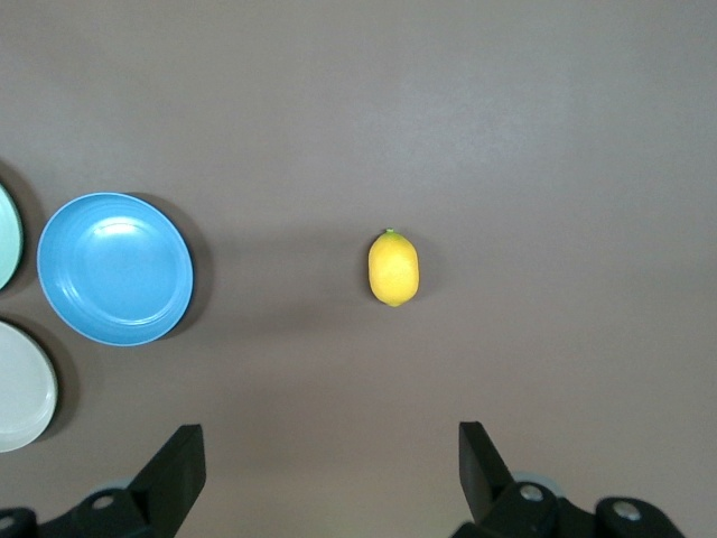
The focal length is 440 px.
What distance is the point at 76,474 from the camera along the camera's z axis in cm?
64.0

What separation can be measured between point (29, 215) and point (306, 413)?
451 mm

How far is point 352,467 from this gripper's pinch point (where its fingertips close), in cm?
50.7

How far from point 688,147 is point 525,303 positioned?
264 millimetres

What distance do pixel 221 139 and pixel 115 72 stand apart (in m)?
0.149

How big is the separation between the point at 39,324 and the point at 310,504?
0.461 m

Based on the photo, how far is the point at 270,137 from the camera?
530mm

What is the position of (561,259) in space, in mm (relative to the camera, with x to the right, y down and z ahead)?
(254, -14, 546)

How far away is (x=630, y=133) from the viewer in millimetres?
512

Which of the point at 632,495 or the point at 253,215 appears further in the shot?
the point at 632,495

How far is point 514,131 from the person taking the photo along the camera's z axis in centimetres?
51.7

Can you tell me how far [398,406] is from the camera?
596mm

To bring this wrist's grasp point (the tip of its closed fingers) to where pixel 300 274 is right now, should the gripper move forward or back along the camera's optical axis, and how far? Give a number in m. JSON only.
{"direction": "forward", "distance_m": 0.400}

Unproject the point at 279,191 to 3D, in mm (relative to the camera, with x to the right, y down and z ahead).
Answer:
(-102, -100, 543)

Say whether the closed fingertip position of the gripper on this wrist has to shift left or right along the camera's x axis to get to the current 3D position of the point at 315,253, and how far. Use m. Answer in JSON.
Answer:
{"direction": "left", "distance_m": 0.048}

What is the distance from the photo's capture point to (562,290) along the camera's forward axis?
0.554 m

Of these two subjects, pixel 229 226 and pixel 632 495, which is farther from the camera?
pixel 632 495

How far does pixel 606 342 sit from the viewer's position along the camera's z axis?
1.856 ft

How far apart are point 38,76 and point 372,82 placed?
409mm

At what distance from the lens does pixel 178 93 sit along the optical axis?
1.718 feet

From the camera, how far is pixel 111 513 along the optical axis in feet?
0.322

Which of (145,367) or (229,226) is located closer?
(229,226)

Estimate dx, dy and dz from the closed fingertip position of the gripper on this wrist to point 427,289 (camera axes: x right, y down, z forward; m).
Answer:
(0.096, -0.035, 0.398)

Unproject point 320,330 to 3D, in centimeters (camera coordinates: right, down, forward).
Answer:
(-5.4, 7.9, 57.9)

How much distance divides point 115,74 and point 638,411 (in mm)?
803
